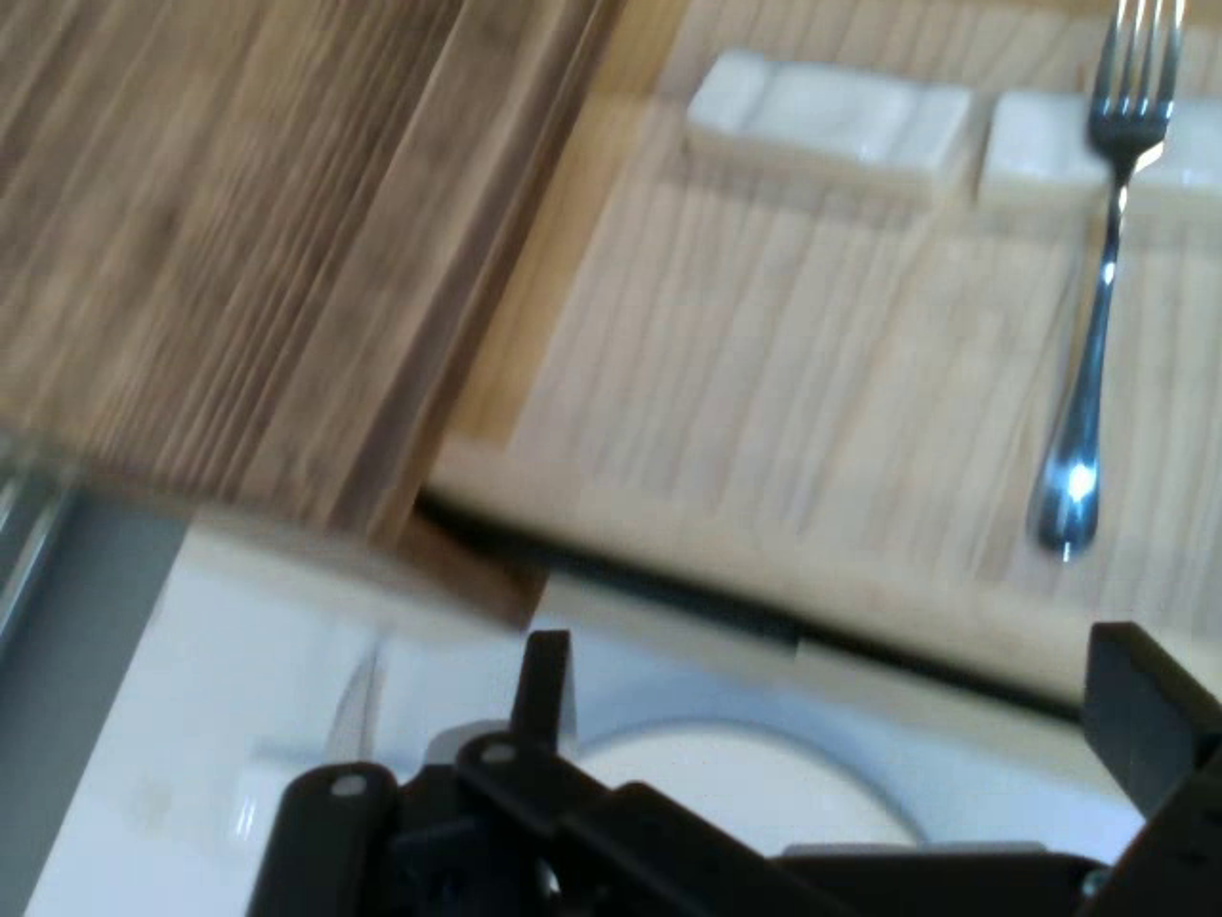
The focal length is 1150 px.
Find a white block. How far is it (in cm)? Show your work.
Location: (833, 123)
Opposite edges: (693, 101), (964, 146)
Size in the image = √((964 - 693)² + (146 - 101)²) = 275 px
Real size ≈ 10.7 cm
Depth = focal length · real size / size in the image = 1150 · 10.7 / 275 = 44.7 cm
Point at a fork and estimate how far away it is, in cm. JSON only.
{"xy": [1127, 123], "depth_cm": 40.8}
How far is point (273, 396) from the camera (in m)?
0.363
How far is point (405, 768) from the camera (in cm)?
45.1
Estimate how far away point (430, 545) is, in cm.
36.8
